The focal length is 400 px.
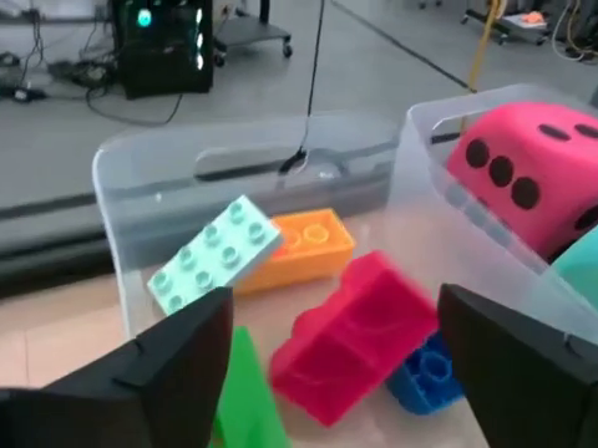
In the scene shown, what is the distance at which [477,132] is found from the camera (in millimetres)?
230

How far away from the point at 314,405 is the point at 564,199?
151mm

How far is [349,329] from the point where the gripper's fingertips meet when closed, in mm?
34

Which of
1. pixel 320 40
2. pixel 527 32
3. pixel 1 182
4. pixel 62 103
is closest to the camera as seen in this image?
pixel 1 182

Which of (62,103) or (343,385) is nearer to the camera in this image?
(343,385)

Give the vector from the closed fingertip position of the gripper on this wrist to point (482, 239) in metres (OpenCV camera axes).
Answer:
(0.065, -0.014, 0.054)

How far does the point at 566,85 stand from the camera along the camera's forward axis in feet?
9.431

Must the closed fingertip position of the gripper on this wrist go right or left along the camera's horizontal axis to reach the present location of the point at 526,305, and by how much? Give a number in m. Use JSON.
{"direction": "right", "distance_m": 0.075}

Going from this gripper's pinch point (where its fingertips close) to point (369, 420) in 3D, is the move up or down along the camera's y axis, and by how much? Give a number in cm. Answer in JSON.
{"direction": "down", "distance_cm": 6.2}

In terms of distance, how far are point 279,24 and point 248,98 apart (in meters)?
1.339

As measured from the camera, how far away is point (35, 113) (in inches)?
75.26

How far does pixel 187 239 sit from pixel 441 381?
134 mm

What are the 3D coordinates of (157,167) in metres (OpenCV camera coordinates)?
(-0.060, -0.024, 0.172)

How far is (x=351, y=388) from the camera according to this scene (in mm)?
142

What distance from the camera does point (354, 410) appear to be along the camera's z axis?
17.0 centimetres

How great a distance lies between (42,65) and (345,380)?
275.4 centimetres

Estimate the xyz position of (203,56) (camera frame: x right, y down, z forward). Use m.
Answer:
(-0.518, -0.909, 2.188)

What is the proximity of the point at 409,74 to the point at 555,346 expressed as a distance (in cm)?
295.0

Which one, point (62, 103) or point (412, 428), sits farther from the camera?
point (62, 103)

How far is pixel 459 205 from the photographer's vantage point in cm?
17.4

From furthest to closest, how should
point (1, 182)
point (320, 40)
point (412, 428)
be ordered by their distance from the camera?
point (320, 40) → point (1, 182) → point (412, 428)

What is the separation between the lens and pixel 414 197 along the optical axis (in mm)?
209

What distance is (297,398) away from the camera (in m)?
0.143

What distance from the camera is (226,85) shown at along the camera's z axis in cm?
229.8

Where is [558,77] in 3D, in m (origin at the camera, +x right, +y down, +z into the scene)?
(1.913, -1.079, 2.972)

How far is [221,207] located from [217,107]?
2.026 metres
